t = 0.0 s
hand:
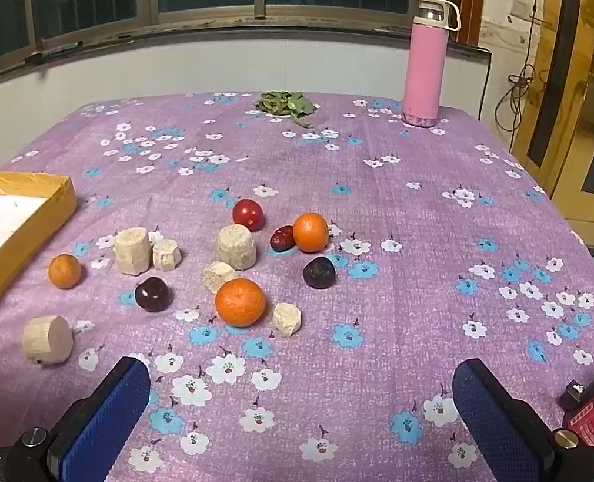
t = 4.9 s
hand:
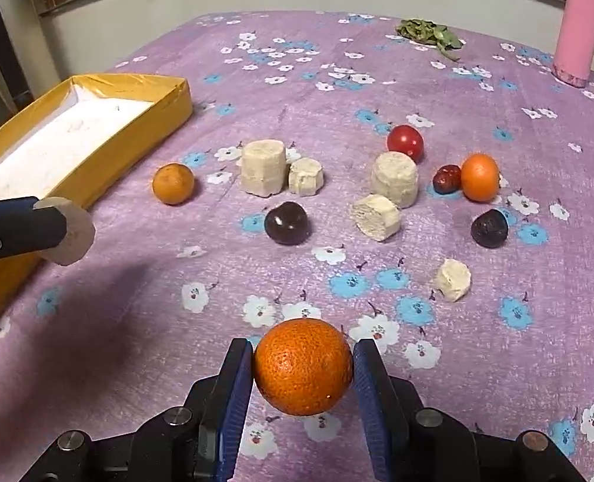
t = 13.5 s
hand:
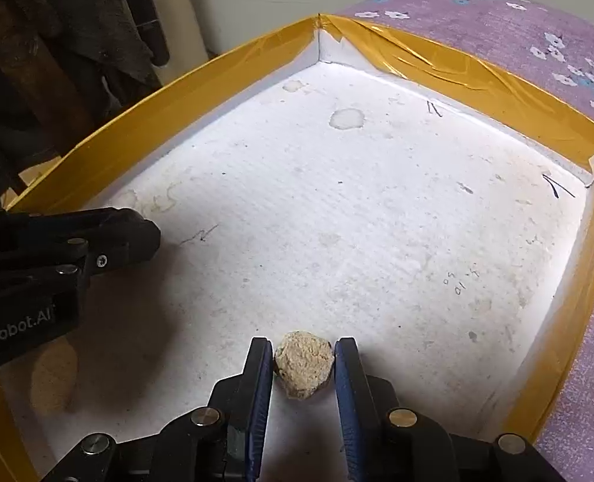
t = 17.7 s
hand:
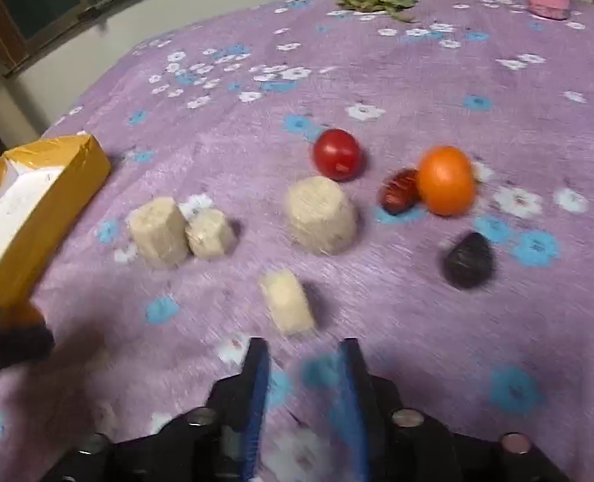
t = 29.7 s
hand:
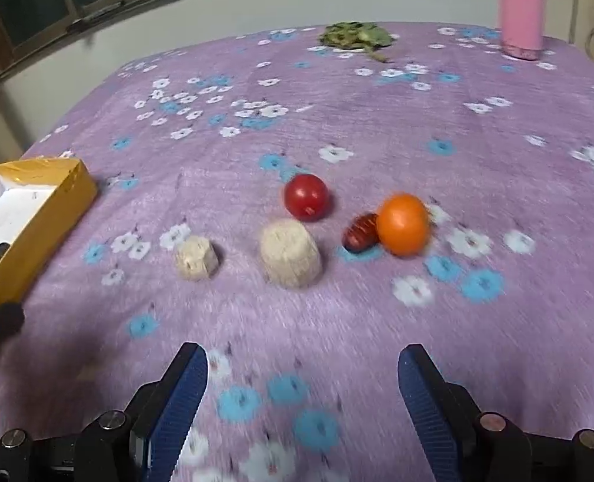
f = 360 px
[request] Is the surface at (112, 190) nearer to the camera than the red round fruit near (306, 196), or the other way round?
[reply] the red round fruit near (306, 196)
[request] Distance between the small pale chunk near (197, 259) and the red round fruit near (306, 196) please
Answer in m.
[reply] 0.076 meters
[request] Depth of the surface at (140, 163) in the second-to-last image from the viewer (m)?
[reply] 0.294 meters
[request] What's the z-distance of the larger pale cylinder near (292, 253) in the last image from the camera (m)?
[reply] 0.186 meters
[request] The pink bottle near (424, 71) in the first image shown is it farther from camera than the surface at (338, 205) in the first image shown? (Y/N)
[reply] Y
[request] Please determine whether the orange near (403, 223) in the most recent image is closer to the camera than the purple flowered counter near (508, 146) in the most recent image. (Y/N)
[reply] Y
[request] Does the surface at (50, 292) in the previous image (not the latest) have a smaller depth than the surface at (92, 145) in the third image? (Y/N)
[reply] N
